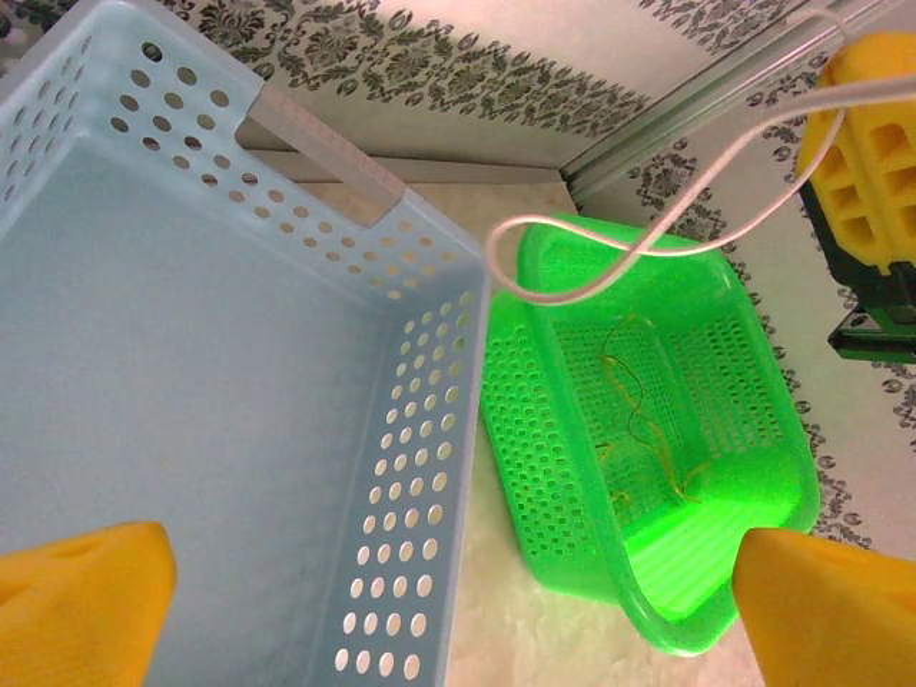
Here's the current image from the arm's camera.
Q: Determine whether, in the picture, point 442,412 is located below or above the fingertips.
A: Above
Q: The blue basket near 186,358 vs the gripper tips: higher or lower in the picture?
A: Higher
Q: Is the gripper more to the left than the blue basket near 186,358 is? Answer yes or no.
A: No
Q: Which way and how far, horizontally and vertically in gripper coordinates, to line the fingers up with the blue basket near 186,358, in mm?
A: 124 mm to the left / 47 mm down
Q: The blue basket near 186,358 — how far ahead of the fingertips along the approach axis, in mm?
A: 163 mm
